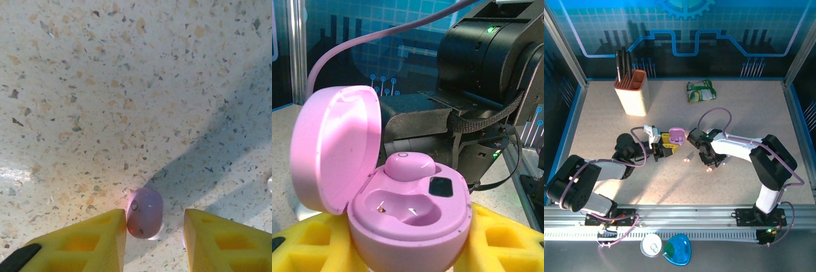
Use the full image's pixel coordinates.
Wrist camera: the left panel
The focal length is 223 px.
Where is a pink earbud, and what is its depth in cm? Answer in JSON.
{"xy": [144, 213], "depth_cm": 8.8}
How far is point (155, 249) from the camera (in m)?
0.12
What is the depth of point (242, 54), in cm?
9.7
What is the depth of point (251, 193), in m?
0.12
